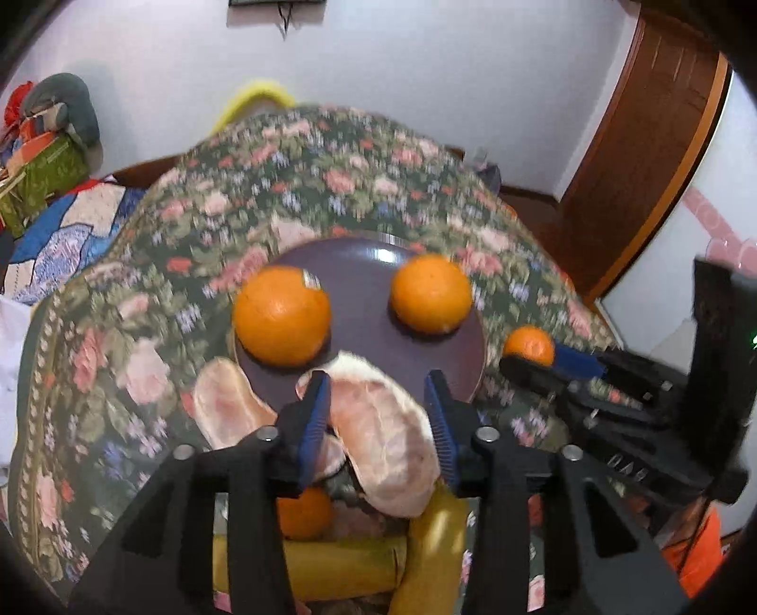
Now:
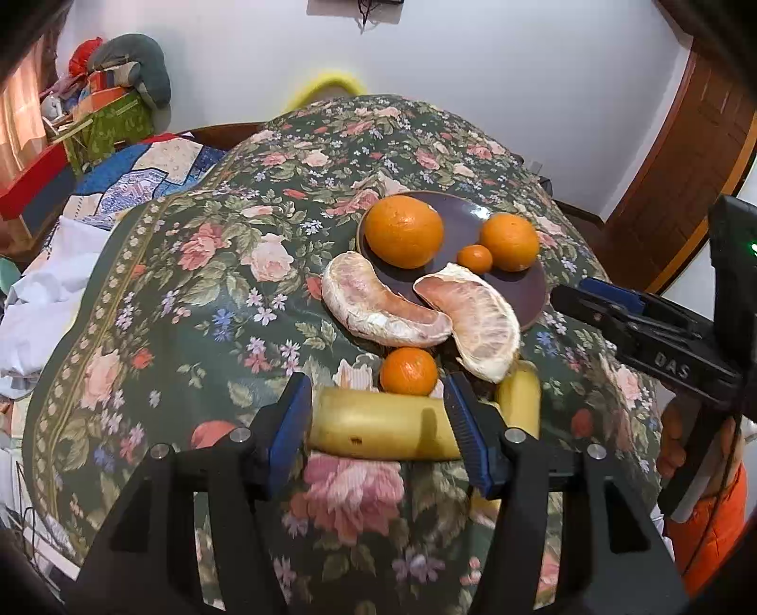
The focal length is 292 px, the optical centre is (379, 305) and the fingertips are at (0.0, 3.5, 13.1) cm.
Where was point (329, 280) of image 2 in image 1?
[196, 405]
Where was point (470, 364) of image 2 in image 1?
[376, 501]
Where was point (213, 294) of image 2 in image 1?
[99, 427]
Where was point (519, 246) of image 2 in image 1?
[441, 304]
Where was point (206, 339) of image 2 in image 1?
[105, 480]
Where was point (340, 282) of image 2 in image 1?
[207, 408]
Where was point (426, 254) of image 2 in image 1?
[312, 344]
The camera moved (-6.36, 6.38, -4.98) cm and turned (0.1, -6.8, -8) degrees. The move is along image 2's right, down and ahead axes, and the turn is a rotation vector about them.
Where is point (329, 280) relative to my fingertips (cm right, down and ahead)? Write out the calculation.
Same point in image 1: (196, 405)
Lens distortion: too large to triangulate
Estimated depth ≈ 20.3 cm
Right of the camera = (x − centre x) × depth / focal length = (329 − 379) × 20.3 / 292 = -3.5 cm
Down from the camera = (y − centre y) × depth / focal length = (280 − 305) × 20.3 / 292 = -1.7 cm
Offset = (right, down, depth) − fingertips = (-3.5, -1.7, 20.3) − (0.0, 3.5, 13.1) = (-3.5, -5.2, 7.2) cm
Between the fingers? no
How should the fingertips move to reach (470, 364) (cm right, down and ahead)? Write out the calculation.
Same point in image 1: (376, 501)
Lens distortion: too large to triangulate
Estimated depth ≈ 17.1 cm
Right of the camera ≈ 5.6 cm
Down from the camera ≈ 3.7 cm
Offset = (right, down, depth) − fingertips = (5.6, 3.7, 17.1) − (0.0, 3.5, 13.1) = (5.6, 0.2, 4.0) cm
Between the fingers? no
